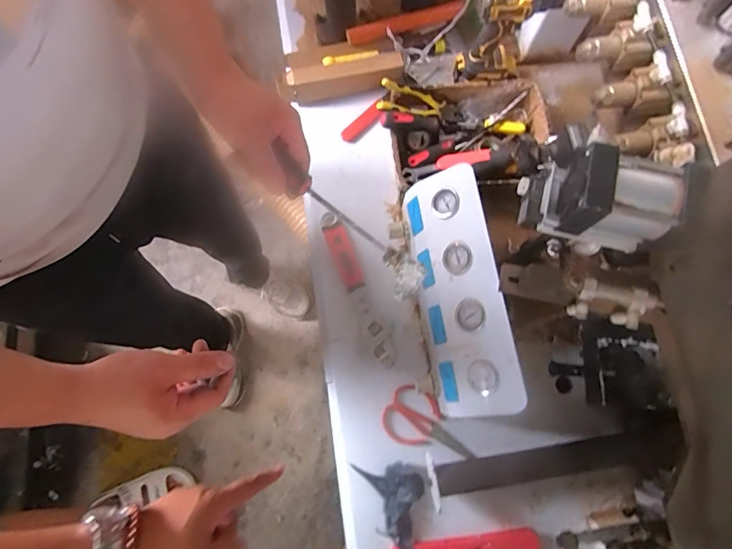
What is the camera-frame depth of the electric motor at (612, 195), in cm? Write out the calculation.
Edge pixels: (520, 179), (682, 215)
Actual size across the view ≈ 18.0 cm
Apparent size = √((682 − 520)² + (215 − 179)²) = 166 px
Focal length ≈ 430 px
Distance from the camera = focal length × actual size / apparent size = 430 × 18.0 / 166 = 46.6 cm
